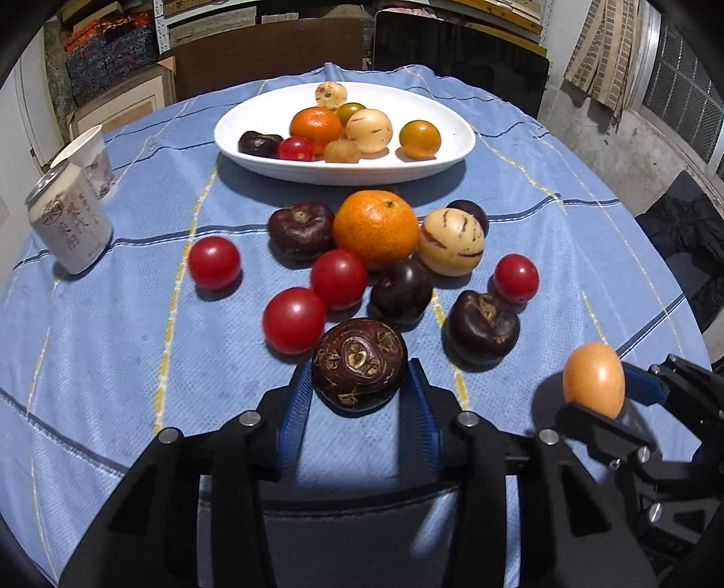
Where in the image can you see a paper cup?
(93, 156)

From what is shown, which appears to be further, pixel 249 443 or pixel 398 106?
pixel 398 106

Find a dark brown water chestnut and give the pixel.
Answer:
[359, 364]

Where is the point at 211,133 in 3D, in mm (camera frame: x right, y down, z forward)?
(-186, -209, 273)

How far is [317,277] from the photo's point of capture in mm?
131

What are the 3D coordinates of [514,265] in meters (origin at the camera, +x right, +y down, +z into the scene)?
(0.091, -0.019, 0.143)

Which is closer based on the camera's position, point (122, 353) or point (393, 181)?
point (122, 353)

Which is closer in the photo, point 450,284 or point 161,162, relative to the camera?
point 450,284

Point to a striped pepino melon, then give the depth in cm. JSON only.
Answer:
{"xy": [451, 242], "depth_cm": 14.0}

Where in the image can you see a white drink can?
[68, 222]

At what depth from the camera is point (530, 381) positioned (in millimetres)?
130

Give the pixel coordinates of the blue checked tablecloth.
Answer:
[113, 344]

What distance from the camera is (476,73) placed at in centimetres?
137.2

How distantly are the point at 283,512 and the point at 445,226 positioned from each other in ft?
0.53

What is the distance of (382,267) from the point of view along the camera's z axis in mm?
144

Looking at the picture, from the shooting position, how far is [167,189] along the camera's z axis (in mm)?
204

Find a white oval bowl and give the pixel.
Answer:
[457,149]

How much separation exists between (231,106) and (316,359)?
0.44 metres

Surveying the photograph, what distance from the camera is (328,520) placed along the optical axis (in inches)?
3.60

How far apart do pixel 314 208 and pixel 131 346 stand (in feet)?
0.47

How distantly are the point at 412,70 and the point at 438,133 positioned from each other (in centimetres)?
40.6

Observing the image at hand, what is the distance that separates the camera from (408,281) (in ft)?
0.43

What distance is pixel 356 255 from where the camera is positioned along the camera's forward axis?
141 millimetres
